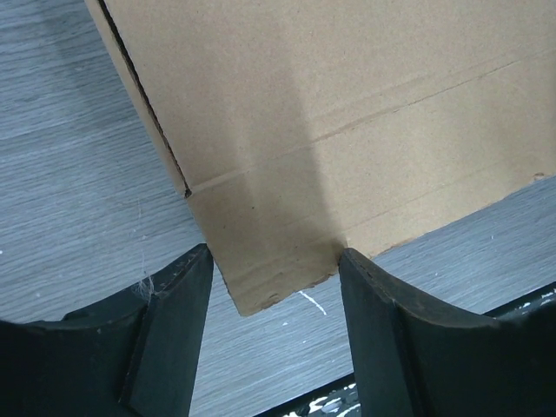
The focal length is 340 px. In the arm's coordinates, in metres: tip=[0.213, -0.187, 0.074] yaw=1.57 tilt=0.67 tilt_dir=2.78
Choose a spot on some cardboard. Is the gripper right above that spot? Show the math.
Cardboard: pixel (321, 126)
Spot straight below the gripper: (273, 248)
Error right in the picture ≈ 0.016 m
Error up in the picture ≈ 0.053 m
Picture right, in the arm's axes = (cos(yaw), sin(yaw)) = (cos(1.57), sin(1.57)) = (0.001, 1.000)
Picture up, in the arm's axes = (-sin(yaw), cos(yaw)) = (-1.000, 0.001)
Move = error right × picture right + error up × picture up = 0.016 × (0.001, 1.000) + 0.053 × (-1.000, 0.001) = (-0.053, 0.016) m
New position = tip + move = (0.213, -0.187) + (-0.053, 0.016) = (0.160, -0.171) m
Distance to move = √((-0.053)² + 0.016²) = 0.055 m
Lined up (within 0.02 m)? 0.055 ≥ 0.02, so no
